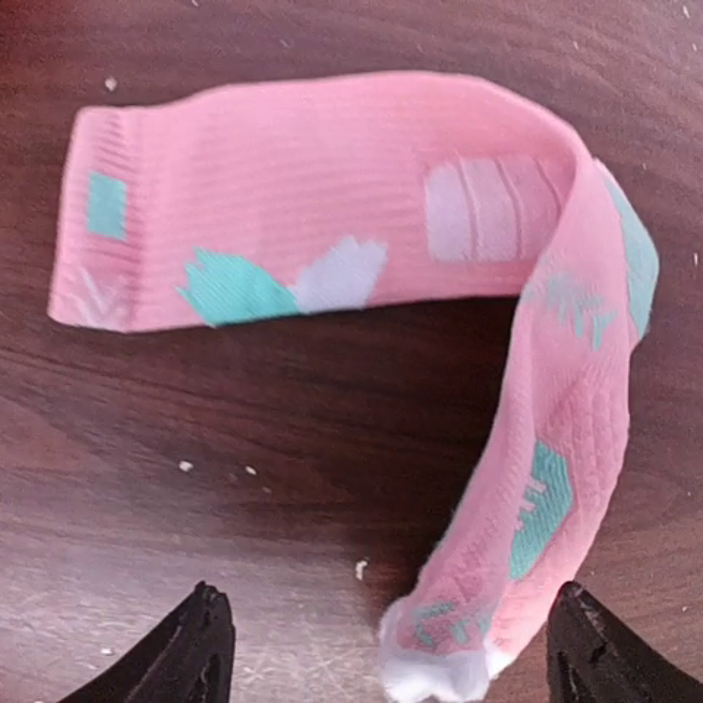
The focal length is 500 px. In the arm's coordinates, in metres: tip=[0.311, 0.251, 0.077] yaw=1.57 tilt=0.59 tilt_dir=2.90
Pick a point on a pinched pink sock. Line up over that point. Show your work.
Pinched pink sock: at (237, 204)
Spot straight below the gripper: (357, 544)
Error right in the picture ≈ -0.039 m
Error up in the picture ≈ 0.111 m
Picture right, in the arm's axes = (cos(yaw), sin(yaw)) = (cos(1.57), sin(1.57)) = (0.001, 1.000)
Picture up, in the arm's axes = (-sin(yaw), cos(yaw)) = (-1.000, 0.001)
Move = error right * picture right + error up * picture up = -0.039 * (0.001, 1.000) + 0.111 * (-1.000, 0.001) = (-0.111, -0.039) m
Target = tip + move = (0.311, 0.251) + (-0.111, -0.039) = (0.200, 0.212) m
Distance to move = sqrt((-0.111)^2 + (-0.039)^2) = 0.118 m
Lined up before the move (within 0.02 m)? 0.118 >= 0.02, so no
